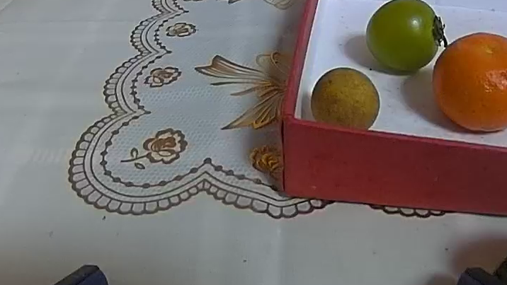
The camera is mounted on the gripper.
Which direction, right or left, would a robot push the cream embroidered cloth at (24, 102) to get it to the green tomato at (406, 32)?
=> Right
Which way in the image, up or down, should the robot move the green tomato at (406, 32) to put it at the orange at (484, 80)?
=> Down
Where is the green tomato at (406, 32) vertically in the frame compared to the yellow fruit at (343, 100), up or down?
=> Up
If the robot picked up the cream embroidered cloth at (24, 102) and carried it over to the green tomato at (406, 32), would it move up or down in the image?
=> Up
